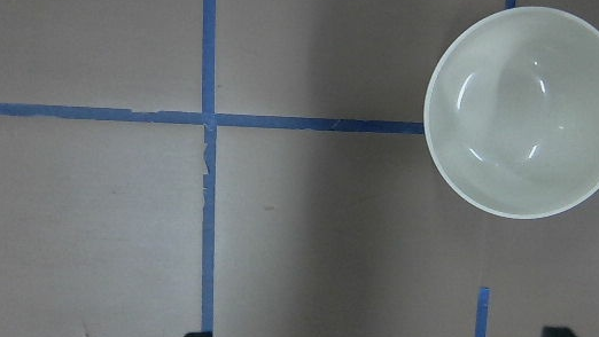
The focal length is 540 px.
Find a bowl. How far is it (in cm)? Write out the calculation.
Position in the image: (529, 101)
Opposite edges: (527, 7), (527, 218)
Size in the image = 218 − 7 = 211 px
True size ≈ 15.9 cm
Distance from the camera = focal length × true size / size in the image = 540 × 15.9 / 211 = 40.7 cm
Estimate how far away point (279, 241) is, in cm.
46.5
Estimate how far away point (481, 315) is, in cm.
48.4
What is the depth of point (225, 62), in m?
0.436
